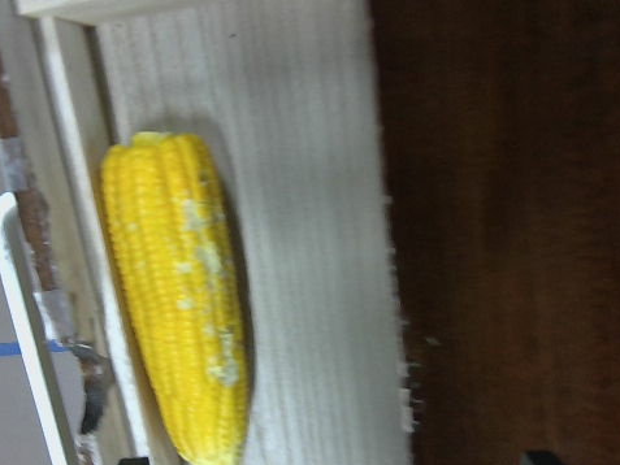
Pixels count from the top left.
The estimated depth of the point at (122, 51) from the camera is twenty-seven centimetres.
Measured point to point, the point at (122, 51) and the point at (157, 218) are eight centimetres apart.
Relative to the camera, the point at (304, 253) sits at a depth of thirty centimetres.
Between the point at (384, 348) and the point at (157, 218), the one that lies farther from the camera is the point at (384, 348).
When the point at (285, 90) and the point at (328, 408) are compared by camera distance, the farther is the point at (328, 408).
The point at (134, 395) sits twenty-seven centimetres from the camera.
The direct distance between the point at (285, 90) and the point at (384, 348) works out to fourteen centimetres.
Going straight from the point at (134, 395) to the point at (304, 253) covers ten centimetres.
